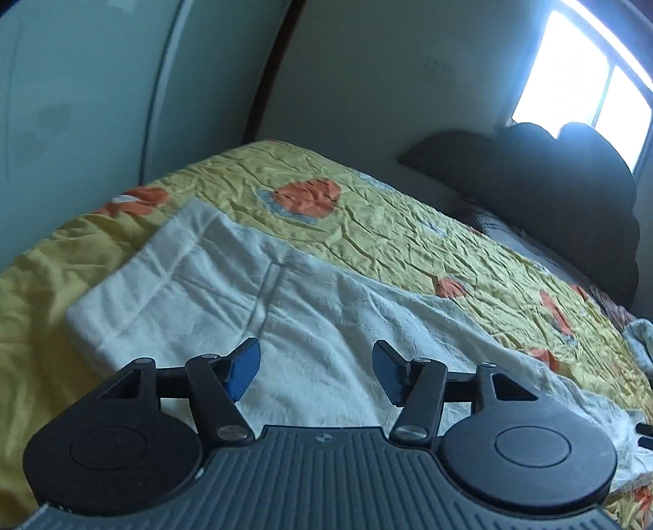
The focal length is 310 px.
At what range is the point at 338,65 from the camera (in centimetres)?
117.5

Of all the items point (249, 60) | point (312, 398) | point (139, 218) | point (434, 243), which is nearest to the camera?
point (312, 398)

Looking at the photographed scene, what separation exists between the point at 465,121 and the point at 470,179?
11.27 inches

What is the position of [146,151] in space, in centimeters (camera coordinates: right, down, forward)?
(-48.3, -34.2, 69.3)

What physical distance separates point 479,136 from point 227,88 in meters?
1.13

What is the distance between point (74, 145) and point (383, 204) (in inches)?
26.17

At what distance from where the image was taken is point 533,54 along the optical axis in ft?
3.10

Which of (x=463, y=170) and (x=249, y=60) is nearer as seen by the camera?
(x=249, y=60)

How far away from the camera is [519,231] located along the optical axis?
1293mm

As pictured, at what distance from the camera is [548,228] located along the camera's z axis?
1311 mm

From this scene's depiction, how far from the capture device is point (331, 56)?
1.16m

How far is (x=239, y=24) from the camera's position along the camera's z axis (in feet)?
2.56

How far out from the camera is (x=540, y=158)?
1158 mm

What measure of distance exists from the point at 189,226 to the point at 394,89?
4.329 ft

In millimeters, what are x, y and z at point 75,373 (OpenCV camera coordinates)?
(-144, 58, 128)

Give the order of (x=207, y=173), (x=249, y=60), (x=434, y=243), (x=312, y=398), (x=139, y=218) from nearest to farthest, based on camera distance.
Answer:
(x=312, y=398) → (x=139, y=218) → (x=207, y=173) → (x=434, y=243) → (x=249, y=60)

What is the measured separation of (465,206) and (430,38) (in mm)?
826

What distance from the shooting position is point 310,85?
1242 millimetres

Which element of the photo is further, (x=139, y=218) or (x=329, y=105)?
(x=329, y=105)

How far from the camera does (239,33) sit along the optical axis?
818 millimetres

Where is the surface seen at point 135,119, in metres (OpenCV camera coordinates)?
(-0.465, -0.388, 0.584)

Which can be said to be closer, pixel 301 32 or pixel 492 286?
pixel 492 286

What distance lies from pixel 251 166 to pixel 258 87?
1049 millimetres
